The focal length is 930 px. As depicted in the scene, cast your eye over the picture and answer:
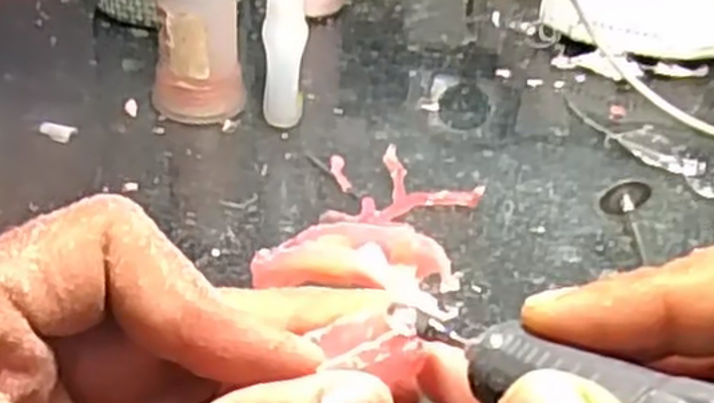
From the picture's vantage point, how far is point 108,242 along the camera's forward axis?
166 mm

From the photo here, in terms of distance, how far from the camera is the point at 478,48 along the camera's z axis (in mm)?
513

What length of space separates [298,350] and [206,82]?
269 mm

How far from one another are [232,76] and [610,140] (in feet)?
0.58

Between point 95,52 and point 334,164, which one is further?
point 95,52

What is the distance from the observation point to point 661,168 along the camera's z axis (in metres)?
0.42

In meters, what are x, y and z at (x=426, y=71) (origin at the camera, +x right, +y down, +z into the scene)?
(0.036, -0.067, 0.488)

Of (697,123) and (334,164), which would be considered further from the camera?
(697,123)

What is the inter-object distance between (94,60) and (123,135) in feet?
0.25

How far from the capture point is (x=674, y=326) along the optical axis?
0.15 meters

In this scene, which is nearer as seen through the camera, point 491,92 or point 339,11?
point 491,92

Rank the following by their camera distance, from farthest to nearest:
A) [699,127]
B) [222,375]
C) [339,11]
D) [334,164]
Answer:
[339,11]
[699,127]
[334,164]
[222,375]

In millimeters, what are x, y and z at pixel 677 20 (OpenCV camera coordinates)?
(164, -92, 490)

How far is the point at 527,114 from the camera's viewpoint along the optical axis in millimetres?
460

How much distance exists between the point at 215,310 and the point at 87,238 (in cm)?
2.7

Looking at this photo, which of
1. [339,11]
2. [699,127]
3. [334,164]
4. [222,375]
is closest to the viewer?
[222,375]

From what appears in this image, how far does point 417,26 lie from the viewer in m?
0.53

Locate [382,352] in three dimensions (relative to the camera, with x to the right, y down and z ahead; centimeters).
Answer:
(0.5, 3.0, 18.2)

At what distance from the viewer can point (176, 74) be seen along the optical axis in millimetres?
422

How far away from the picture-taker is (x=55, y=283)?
0.16 m

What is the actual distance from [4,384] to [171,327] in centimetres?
3.1

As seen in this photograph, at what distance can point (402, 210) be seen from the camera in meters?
0.38

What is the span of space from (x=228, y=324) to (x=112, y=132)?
272mm
